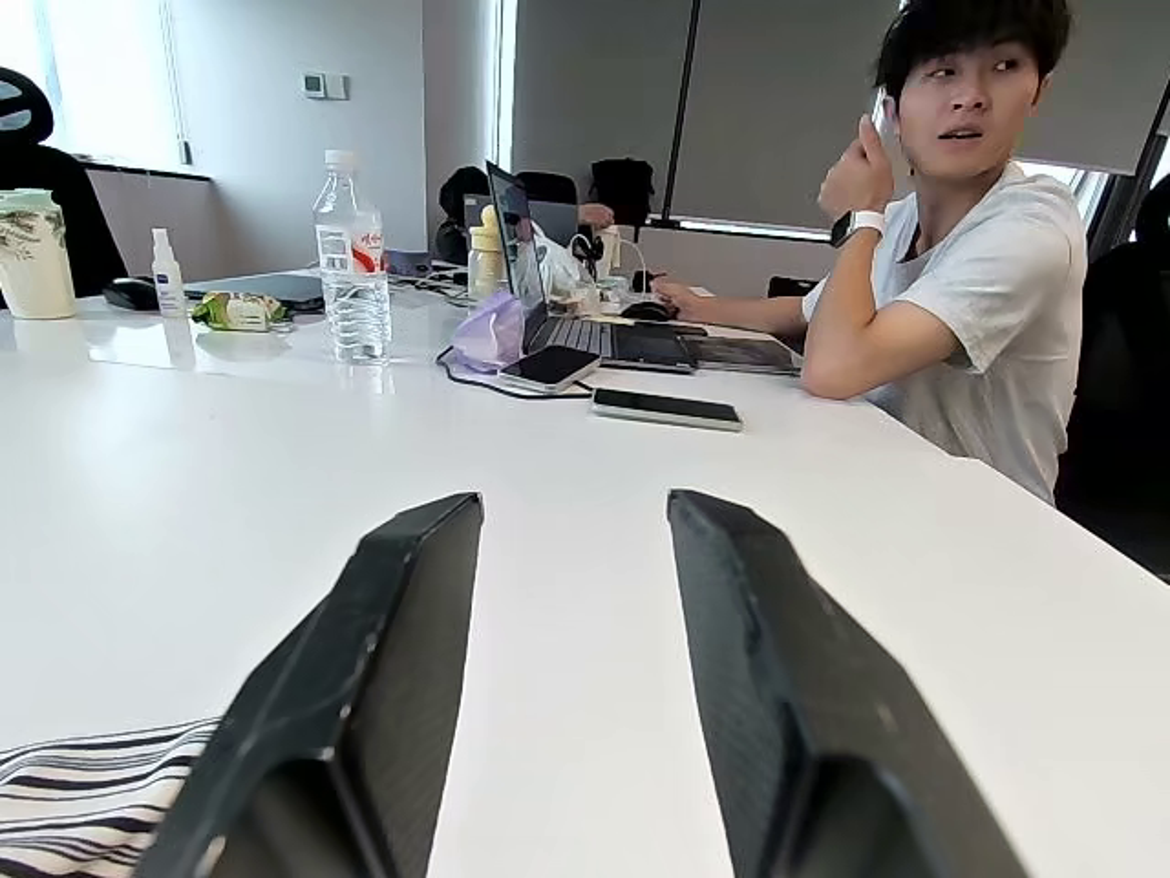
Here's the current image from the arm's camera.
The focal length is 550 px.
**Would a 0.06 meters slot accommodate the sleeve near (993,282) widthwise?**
nope

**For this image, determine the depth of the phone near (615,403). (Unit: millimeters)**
585 millimeters

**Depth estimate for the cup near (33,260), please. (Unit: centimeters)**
69.8 centimeters

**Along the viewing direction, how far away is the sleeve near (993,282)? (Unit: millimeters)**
634 millimeters

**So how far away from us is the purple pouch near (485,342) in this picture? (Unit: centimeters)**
67.1 centimeters

